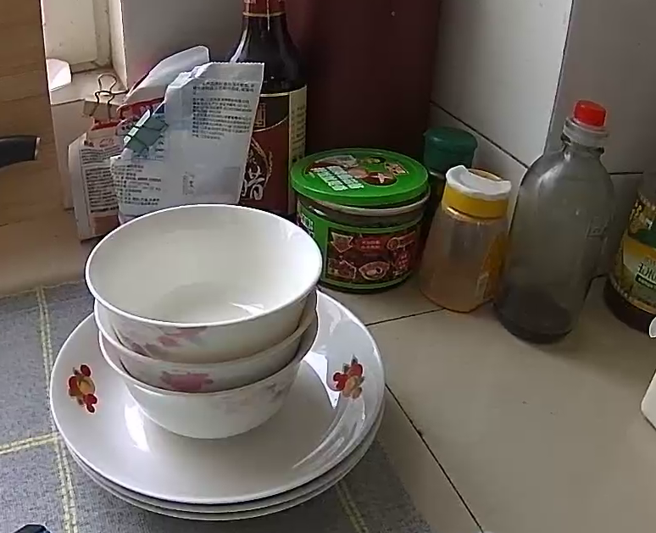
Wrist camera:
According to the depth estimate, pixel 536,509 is 322 mm from the camera.
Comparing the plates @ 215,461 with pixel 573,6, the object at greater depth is pixel 573,6.
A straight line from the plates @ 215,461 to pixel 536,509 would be 180 mm long.
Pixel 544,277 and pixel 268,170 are 227 mm apart.
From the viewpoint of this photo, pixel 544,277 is 422 mm away.
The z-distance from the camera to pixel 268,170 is 501 mm.
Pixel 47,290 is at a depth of 455 mm.
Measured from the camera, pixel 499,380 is 409 mm away.
